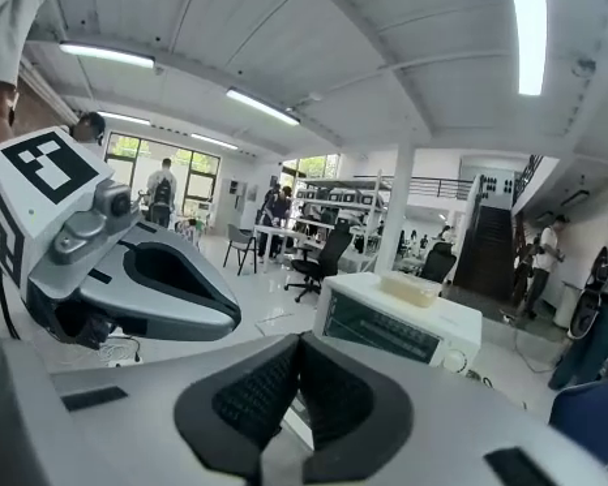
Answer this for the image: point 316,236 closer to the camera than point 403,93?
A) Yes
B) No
B)
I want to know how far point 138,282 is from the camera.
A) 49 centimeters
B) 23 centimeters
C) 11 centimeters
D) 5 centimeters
C)
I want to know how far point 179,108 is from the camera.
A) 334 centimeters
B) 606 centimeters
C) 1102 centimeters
A)
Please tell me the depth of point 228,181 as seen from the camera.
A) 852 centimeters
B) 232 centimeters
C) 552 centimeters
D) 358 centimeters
C)
